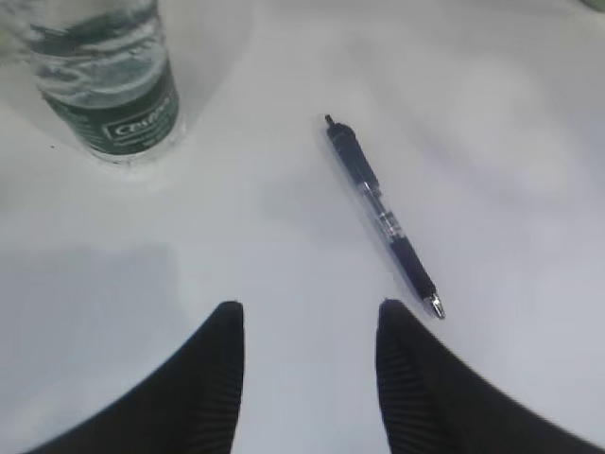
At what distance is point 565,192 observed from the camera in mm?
317

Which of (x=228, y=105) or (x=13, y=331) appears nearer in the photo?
(x=13, y=331)

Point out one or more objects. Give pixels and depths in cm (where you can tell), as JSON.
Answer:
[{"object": "water bottle", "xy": [104, 79]}, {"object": "blue pen", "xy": [382, 216], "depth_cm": 29.0}]

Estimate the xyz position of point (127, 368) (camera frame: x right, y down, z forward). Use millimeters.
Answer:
(-93, 82, 248)

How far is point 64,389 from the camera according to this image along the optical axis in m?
0.24

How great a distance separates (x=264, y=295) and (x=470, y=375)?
193mm

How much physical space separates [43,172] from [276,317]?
0.16 metres

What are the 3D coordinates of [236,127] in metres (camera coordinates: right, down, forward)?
(-0.042, -0.054, 0.296)

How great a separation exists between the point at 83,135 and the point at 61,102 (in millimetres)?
32

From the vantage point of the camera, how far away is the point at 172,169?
282 millimetres

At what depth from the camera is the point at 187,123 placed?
0.29 metres

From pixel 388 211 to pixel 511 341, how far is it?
0.11m

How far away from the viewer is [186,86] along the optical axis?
11.81 inches

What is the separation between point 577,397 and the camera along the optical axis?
27.9cm

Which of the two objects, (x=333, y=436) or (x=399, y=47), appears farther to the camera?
(x=399, y=47)

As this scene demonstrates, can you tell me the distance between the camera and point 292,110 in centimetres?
30.6

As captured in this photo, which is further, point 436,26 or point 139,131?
point 436,26

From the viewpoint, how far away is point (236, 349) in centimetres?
10.7
